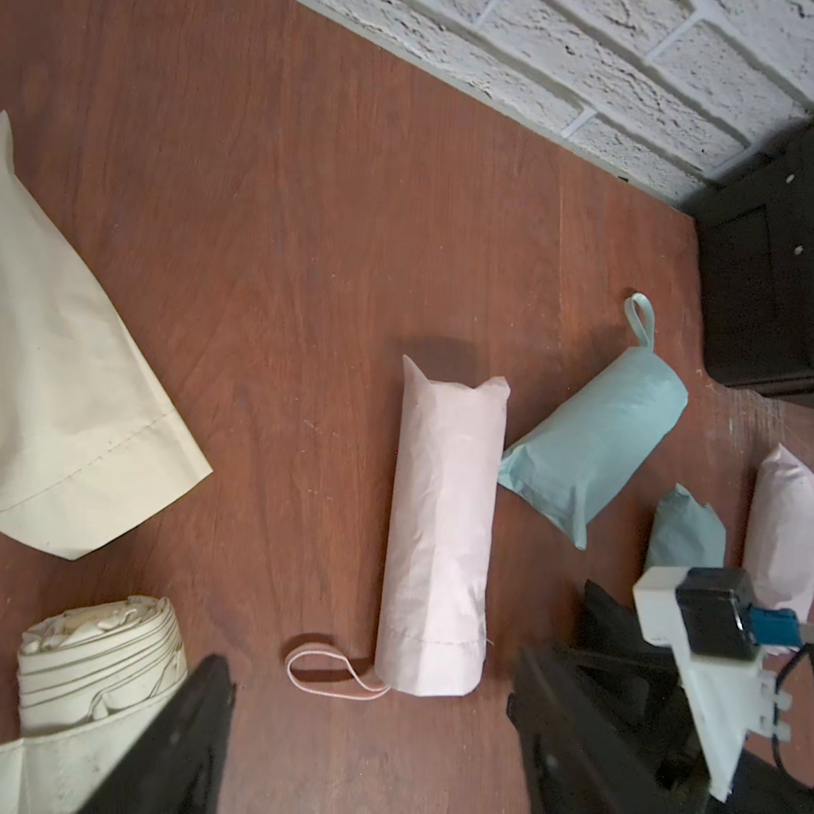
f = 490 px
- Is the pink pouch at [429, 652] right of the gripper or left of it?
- right
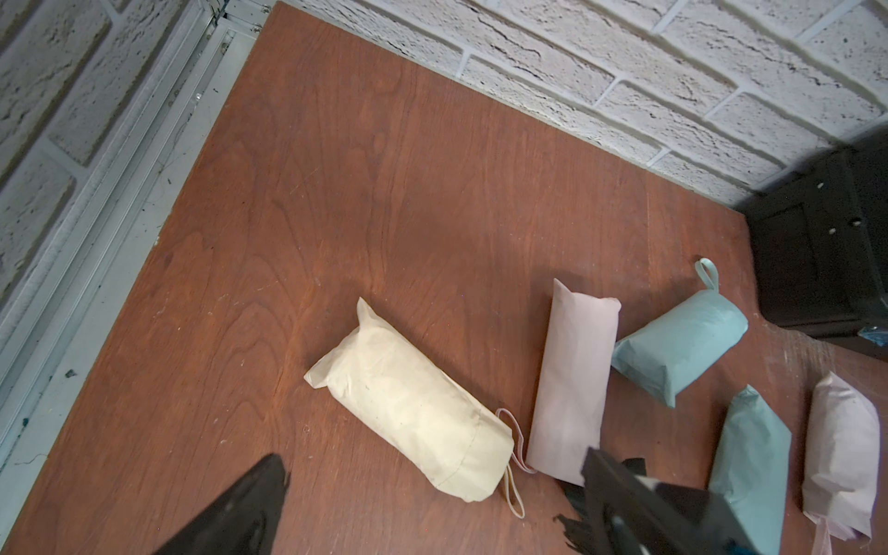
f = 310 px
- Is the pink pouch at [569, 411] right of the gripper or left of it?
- right
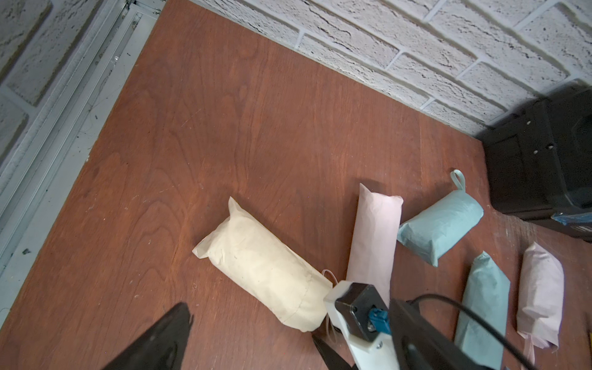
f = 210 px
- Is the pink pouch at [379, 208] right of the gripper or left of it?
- right
